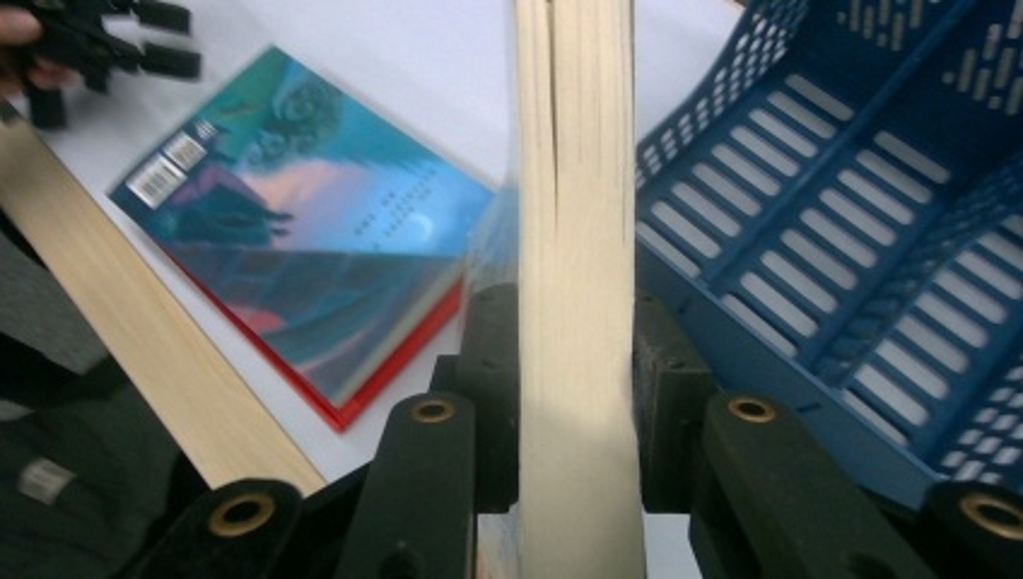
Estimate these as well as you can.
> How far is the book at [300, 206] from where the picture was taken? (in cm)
36 centimetres.
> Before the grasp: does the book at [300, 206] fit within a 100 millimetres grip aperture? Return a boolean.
False
